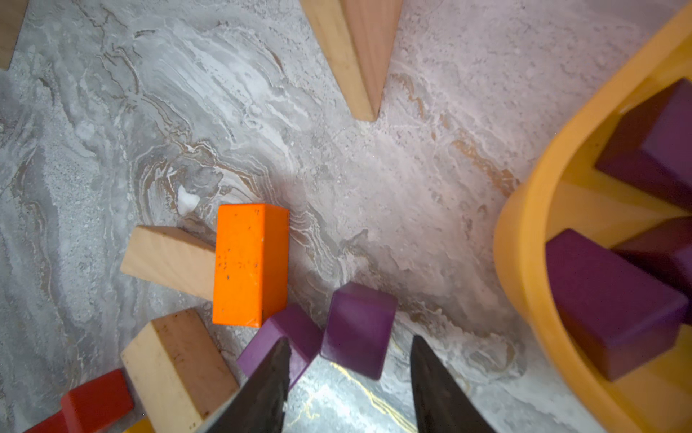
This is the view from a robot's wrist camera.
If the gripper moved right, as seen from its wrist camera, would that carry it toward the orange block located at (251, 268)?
no
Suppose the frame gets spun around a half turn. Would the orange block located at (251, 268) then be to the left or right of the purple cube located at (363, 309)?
right
